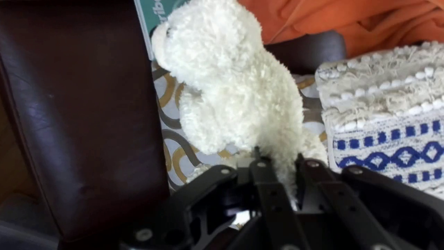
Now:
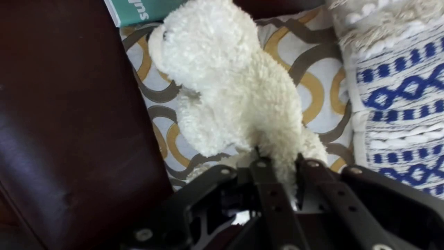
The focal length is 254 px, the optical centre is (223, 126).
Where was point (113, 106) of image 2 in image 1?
[134, 121]
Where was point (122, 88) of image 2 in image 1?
[144, 108]
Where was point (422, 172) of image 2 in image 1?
hidden
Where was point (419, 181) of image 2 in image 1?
hidden
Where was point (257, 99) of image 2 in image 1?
moved
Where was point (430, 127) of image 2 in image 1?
hidden
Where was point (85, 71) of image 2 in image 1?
[118, 91]
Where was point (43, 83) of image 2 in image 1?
[83, 96]
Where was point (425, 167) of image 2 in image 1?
hidden
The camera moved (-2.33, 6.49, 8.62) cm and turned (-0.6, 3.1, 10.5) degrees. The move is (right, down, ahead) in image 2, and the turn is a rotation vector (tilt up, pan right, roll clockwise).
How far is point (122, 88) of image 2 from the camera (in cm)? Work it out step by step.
Same point in image 1: (144, 108)
Lens distortion: small
With the camera's turn undone = (144, 108) rotated by (0.6, -3.1, -10.5) degrees = (126, 121)
Shift in y = 121 - 88 = 33 px
Pixels from centre = 121 - 126 = -5 px
Depth = (focal length * move down - pixels from centre * move ahead) / shift = (254 * 6.49 - (-5) * 8.62) / 33 = (1648.46 - (-43.1)) / 33 = 1691.56 / 33 = 51.3 cm
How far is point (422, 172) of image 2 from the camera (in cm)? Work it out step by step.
Same point in image 1: hidden, so can't triangulate
Estimated depth ~ 37.6 cm
